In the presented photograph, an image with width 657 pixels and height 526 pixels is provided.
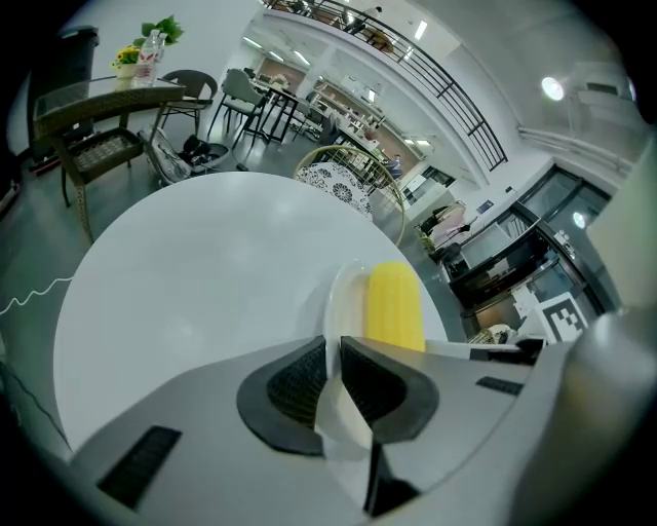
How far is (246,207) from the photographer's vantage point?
0.501 feet

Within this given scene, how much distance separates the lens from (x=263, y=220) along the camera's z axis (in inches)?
6.23

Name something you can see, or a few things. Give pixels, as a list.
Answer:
- plate (339,308)

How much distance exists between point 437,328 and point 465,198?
16.259ft

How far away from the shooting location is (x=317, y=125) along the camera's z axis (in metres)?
2.677

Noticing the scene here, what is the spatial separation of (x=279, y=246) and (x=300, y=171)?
519 millimetres

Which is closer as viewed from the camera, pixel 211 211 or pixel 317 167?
pixel 211 211

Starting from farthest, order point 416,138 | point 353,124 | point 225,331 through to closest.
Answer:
point 416,138
point 353,124
point 225,331

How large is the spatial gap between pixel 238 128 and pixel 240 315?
259.5 cm

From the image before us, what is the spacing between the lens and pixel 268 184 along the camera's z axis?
0.632ft

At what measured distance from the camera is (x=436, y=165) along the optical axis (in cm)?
411.8

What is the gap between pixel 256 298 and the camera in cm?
11.5

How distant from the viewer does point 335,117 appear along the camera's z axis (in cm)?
144.1

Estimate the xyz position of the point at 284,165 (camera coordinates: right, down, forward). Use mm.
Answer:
(-555, -1152, 1666)

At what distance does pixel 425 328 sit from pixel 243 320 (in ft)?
0.953

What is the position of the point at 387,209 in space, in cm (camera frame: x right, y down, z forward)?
(131.8, -120.2, 337.4)

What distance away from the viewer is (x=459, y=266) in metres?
3.177

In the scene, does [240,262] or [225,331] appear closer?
[225,331]
